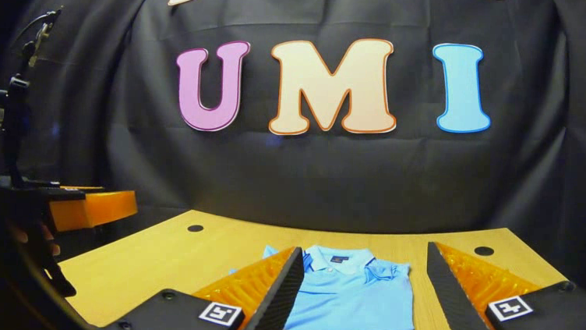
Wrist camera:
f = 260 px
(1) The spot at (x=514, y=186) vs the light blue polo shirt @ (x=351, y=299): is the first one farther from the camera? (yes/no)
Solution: Yes.
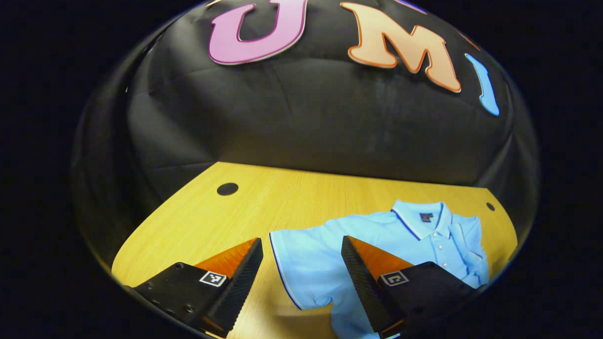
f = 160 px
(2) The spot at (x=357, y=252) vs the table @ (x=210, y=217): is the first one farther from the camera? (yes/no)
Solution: No.
